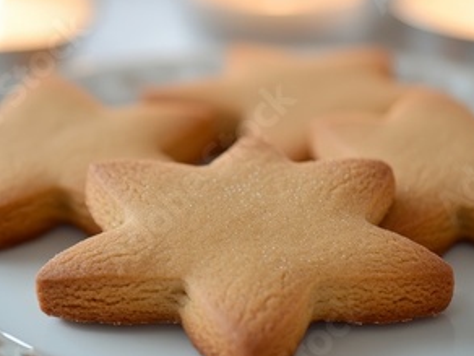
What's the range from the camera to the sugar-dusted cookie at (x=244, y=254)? 0.273 meters
